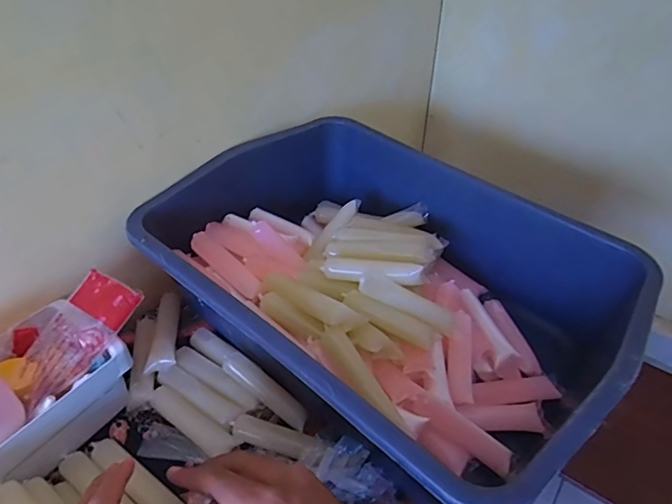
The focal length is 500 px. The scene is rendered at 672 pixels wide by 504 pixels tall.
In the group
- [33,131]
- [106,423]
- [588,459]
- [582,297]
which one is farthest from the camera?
[588,459]

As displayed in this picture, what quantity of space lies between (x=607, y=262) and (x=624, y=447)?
1.767 feet

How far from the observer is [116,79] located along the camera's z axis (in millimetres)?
507

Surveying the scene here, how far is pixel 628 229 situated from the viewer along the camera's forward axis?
3.010 feet

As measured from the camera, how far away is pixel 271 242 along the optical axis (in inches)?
23.34

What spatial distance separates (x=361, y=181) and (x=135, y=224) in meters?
0.329

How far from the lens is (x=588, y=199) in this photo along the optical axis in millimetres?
910

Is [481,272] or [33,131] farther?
[481,272]

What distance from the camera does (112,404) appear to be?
0.515 m

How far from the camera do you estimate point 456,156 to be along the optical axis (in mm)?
1087

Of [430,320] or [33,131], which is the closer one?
[33,131]

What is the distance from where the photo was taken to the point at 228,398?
526 millimetres

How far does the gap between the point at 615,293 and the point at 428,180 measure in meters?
0.260

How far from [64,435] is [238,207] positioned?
32.3 cm

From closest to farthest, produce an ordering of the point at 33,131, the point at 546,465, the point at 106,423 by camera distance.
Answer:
the point at 546,465 → the point at 33,131 → the point at 106,423

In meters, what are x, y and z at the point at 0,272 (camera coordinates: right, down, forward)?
(-0.313, 0.019, 0.467)

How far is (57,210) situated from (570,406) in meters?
0.560

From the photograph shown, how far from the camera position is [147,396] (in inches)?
20.63

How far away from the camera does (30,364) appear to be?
1.578 ft

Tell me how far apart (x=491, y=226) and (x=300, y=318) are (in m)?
0.275

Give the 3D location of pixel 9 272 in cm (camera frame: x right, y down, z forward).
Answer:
(-30.8, 2.0, 47.4)

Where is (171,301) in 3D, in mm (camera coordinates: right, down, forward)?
(-203, 61, 618)

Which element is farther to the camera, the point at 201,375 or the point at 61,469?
the point at 201,375
